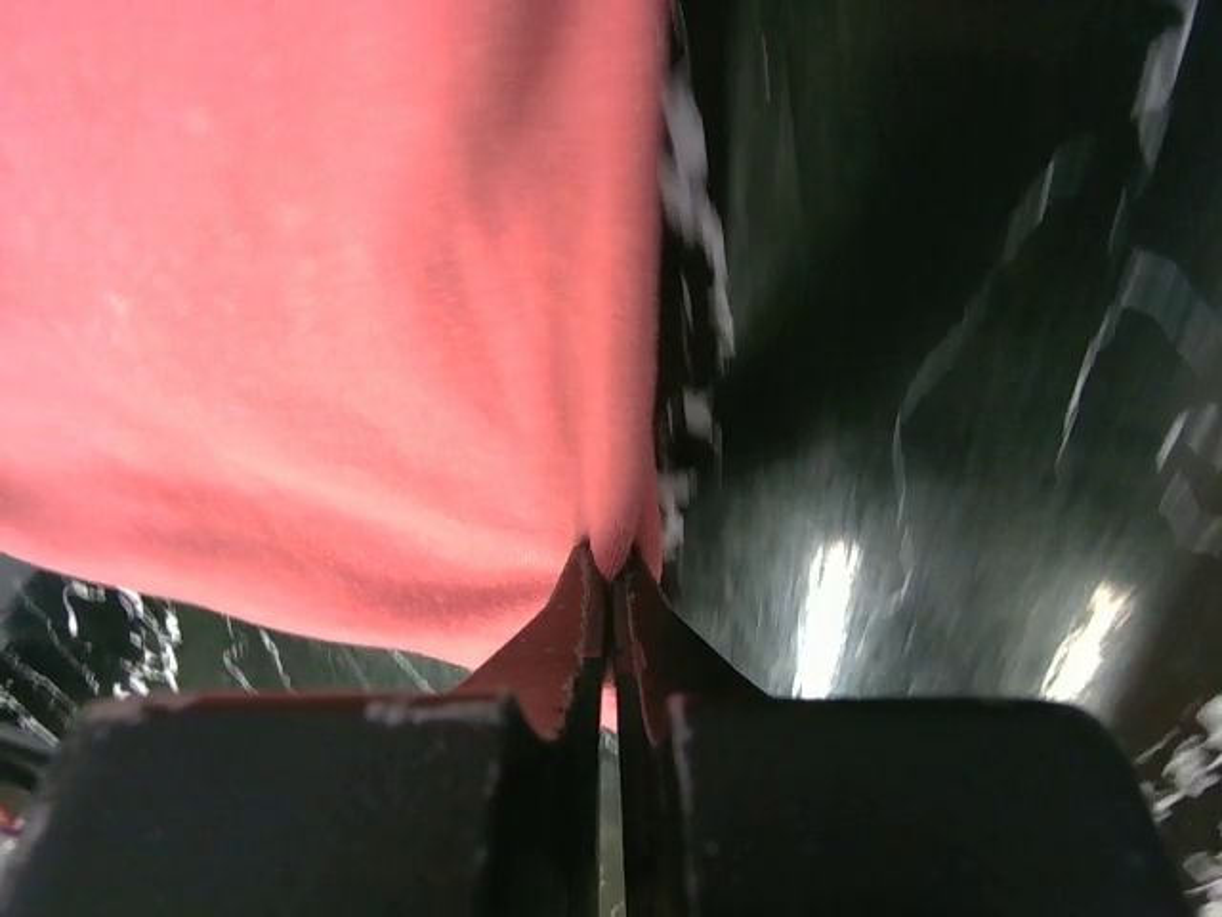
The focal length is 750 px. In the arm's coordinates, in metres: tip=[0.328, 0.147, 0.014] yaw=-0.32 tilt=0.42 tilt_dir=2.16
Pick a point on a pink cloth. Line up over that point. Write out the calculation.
Pink cloth: pixel (329, 247)
Going straight down, the gripper lands at: (615, 552)
Offset right in the image ≈ -0.050 m
Offset up in the image ≈ 0.058 m
Image right, in the arm's axes = (cos(yaw), sin(yaw)) = (cos(-0.32), sin(-0.32)) = (0.949, -0.315)
Image up, in the arm's axes = (-sin(yaw), cos(yaw)) = (0.315, 0.949)
Move = offset right * image right + offset up * image up = -0.050 * (0.949, -0.315) + 0.058 * (0.315, 0.949) = (-0.029, 0.071) m
Target = tip + move = (0.328, 0.147) + (-0.029, 0.071) = (0.299, 0.218) m
Distance to move = sqrt((-0.029)^2 + 0.071^2) = 0.077 m
Lined up before moving (within 0.02 m)? 0.077 >= 0.02, so no
